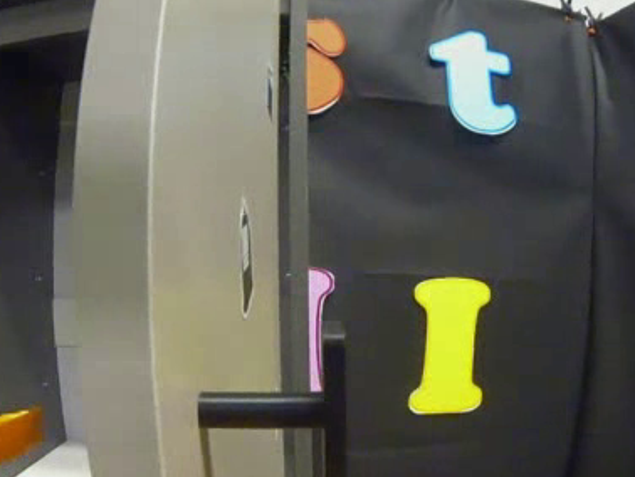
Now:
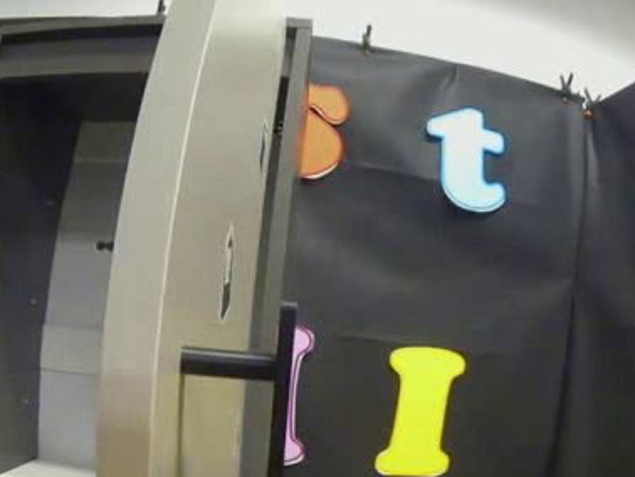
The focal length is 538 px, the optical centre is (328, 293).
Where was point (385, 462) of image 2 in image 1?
[419, 401]
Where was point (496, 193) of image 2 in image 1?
[507, 115]
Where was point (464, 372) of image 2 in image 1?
[490, 300]
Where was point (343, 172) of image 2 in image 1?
[347, 104]
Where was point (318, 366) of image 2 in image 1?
[341, 307]
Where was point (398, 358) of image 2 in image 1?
[423, 291]
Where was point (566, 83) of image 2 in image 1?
[567, 2]
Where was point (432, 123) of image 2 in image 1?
[434, 48]
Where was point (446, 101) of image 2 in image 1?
[445, 25]
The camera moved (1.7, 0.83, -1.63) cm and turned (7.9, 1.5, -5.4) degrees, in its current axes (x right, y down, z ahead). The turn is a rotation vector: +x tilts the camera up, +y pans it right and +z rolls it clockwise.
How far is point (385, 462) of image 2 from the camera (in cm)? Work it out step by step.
Same point in image 1: (419, 401)
Lens distortion: too large to triangulate
Depth ≈ 112.8 cm
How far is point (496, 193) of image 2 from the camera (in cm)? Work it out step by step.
Same point in image 1: (507, 115)
Lens distortion: too large to triangulate
Depth ≈ 125.3 cm
